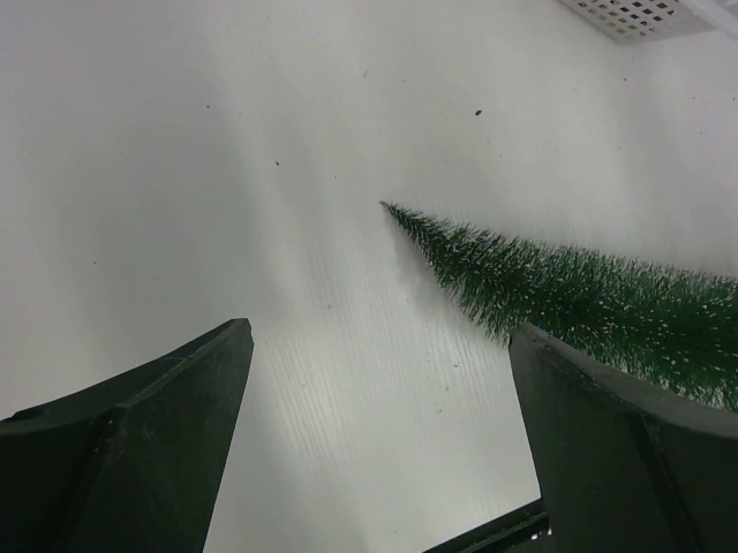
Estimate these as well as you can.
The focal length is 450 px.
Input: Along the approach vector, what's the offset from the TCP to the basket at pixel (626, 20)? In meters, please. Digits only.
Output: 0.312
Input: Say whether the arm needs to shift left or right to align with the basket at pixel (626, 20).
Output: right
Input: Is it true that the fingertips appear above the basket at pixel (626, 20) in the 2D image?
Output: no
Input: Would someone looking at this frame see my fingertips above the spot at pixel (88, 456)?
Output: yes
